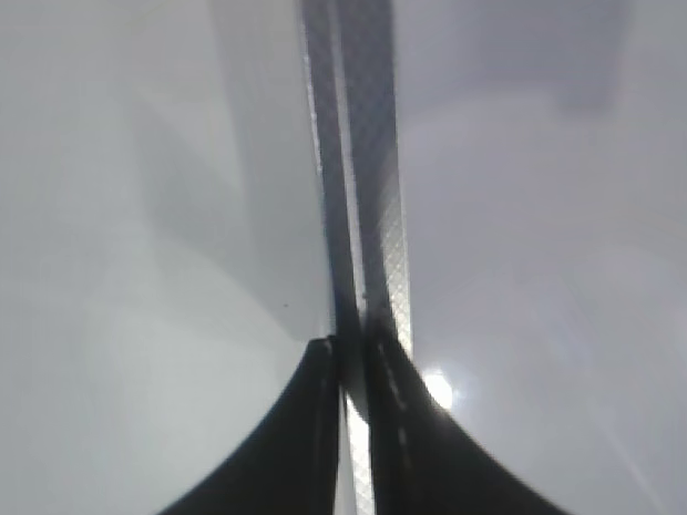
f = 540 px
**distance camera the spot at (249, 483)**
6.9 cm

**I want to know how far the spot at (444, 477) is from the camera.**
7.0 cm

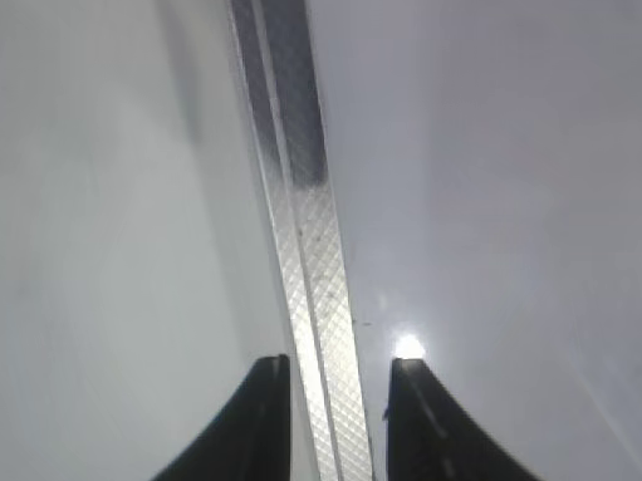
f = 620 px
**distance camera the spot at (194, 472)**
7.8 cm

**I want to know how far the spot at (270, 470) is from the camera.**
9.1 cm

